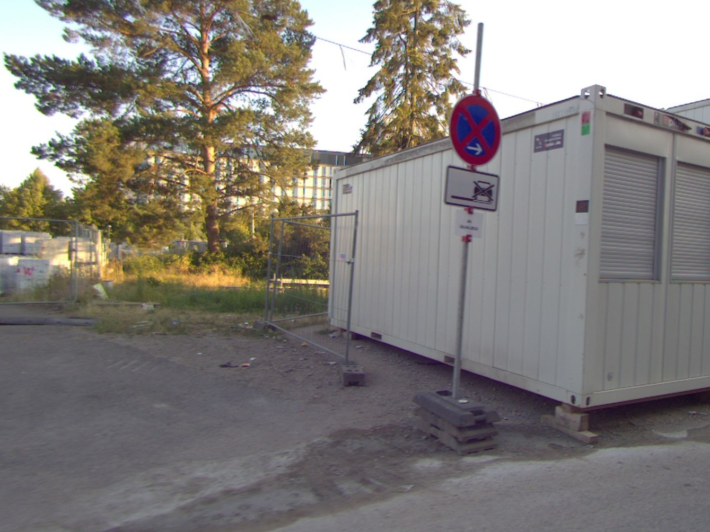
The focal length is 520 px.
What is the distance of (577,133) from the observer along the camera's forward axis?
4.40 m

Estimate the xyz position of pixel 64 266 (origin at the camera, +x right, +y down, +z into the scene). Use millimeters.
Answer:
(-8516, 31, 16628)

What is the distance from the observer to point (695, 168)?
5178 mm

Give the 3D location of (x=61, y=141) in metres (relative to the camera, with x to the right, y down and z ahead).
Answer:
(-11.92, -4.91, 23.08)

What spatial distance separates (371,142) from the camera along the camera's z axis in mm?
7134

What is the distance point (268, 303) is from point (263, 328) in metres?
2.08

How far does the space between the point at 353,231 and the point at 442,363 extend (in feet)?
9.09

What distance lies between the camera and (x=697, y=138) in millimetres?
5166

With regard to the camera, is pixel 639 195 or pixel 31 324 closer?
pixel 639 195

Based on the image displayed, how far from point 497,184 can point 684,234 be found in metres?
2.29

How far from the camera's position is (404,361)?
246 inches

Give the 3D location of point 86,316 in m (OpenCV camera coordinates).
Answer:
(-4.99, 0.92, 10.46)

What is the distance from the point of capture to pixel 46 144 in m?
21.5

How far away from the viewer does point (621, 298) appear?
4761 mm

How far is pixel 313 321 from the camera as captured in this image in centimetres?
881

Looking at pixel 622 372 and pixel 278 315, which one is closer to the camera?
pixel 622 372

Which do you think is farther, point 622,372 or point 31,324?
point 31,324

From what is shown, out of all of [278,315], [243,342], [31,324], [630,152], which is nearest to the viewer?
[630,152]

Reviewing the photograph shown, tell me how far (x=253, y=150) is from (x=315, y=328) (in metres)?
17.1

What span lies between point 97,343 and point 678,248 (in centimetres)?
765

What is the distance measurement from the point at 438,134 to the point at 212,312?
874 centimetres

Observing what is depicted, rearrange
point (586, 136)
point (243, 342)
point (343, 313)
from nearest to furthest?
point (586, 136) → point (343, 313) → point (243, 342)

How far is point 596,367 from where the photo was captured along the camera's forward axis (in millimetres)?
4628
